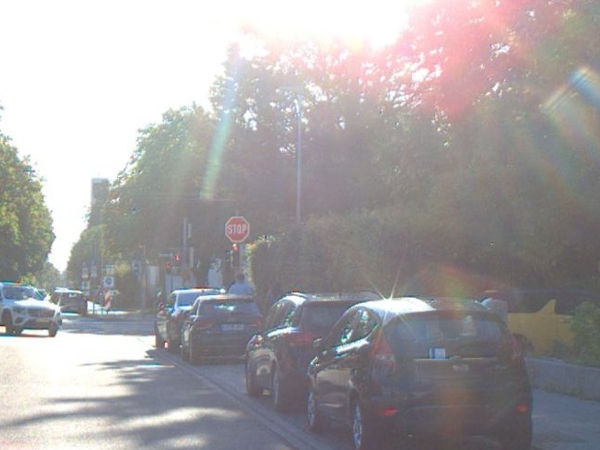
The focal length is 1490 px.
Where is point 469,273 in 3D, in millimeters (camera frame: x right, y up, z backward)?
(3629, -1011, -32962)

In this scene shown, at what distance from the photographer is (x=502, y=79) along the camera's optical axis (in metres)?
34.8

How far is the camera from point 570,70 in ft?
98.2

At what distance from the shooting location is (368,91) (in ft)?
155

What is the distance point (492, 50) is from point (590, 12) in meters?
4.27

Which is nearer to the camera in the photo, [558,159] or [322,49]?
[558,159]

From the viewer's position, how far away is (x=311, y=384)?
56.5 feet

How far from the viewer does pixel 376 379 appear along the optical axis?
1416 cm

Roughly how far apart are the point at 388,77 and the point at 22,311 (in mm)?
14601

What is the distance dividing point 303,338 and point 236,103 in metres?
32.0

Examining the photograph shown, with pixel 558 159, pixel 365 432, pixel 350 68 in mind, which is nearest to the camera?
pixel 365 432

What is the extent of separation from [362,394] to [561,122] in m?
15.9

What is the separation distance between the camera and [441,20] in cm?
3570

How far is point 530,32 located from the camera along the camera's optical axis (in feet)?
113

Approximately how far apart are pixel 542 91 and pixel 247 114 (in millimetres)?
23944

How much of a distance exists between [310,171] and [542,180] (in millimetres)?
18098

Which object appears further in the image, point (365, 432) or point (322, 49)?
point (322, 49)

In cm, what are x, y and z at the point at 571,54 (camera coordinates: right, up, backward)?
(512, 308, -2940)

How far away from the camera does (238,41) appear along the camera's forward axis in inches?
2062

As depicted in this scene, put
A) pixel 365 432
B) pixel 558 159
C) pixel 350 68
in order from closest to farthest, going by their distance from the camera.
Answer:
pixel 365 432
pixel 558 159
pixel 350 68

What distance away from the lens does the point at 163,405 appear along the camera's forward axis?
67.6 feet

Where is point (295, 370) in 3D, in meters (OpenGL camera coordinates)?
(-0.06, -1.76, -19.00)
